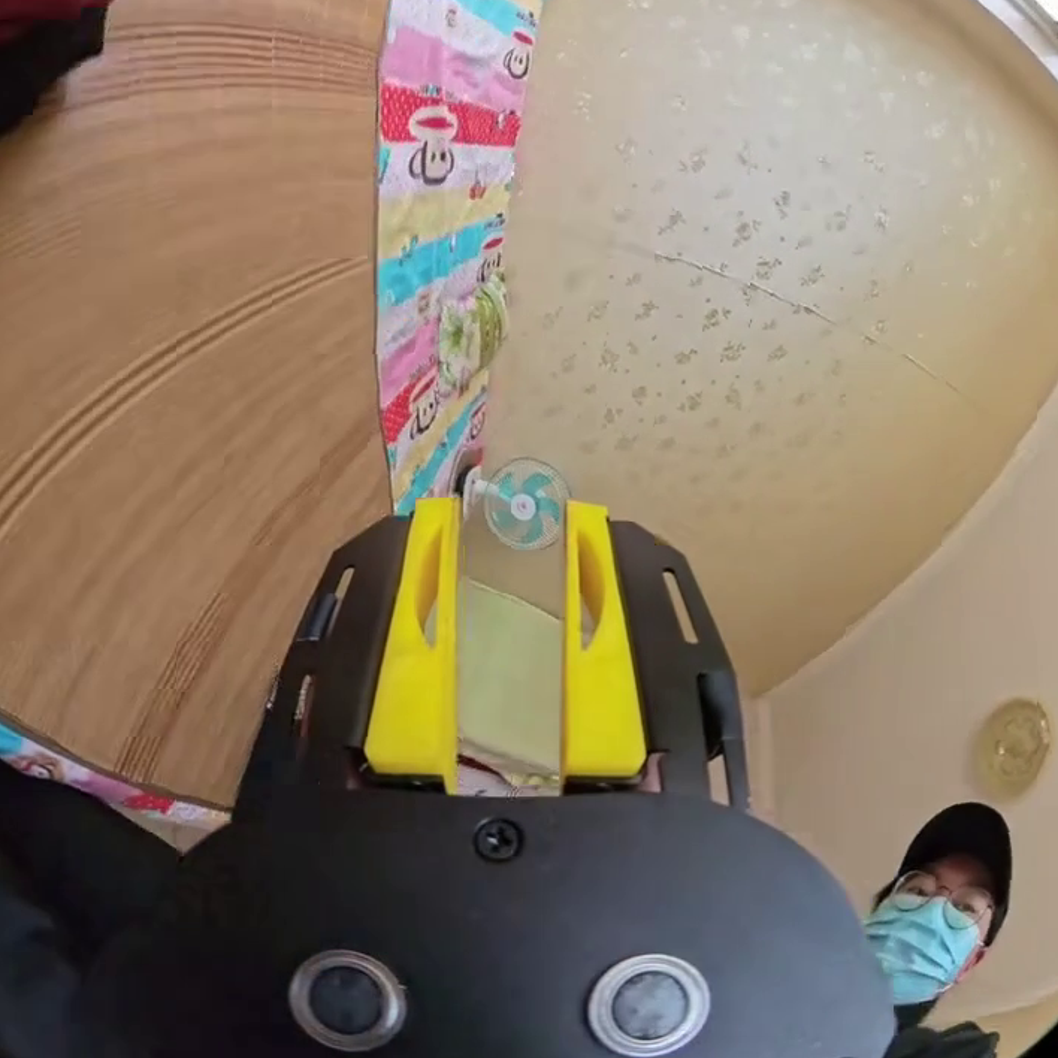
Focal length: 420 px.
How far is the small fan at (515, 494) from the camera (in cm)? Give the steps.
Physical span: about 34.2 cm
Opposite edges: (505, 542), (523, 458)
Span in pixels = sqrt((523 - 505)^2 + (542 - 458)^2) = 86 px
Depth = focal length * physical span / span in pixels = 420 * 34.2 / 86 = 167.0 cm
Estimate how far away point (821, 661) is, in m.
2.425
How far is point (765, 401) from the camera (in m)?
1.405
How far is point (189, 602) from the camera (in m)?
0.432
